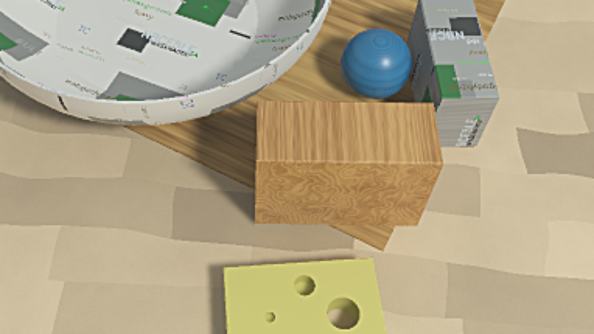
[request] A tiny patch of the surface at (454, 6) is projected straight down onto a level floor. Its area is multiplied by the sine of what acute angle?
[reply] approximately 90°
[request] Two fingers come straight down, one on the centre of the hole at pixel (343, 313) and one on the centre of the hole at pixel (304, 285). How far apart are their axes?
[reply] approximately 0.9 in
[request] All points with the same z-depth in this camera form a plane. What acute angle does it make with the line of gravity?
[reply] approximately 58°
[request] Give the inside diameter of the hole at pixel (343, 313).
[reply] approximately 0.6 in
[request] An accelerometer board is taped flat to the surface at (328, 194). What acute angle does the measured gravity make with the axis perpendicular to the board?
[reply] approximately 90°
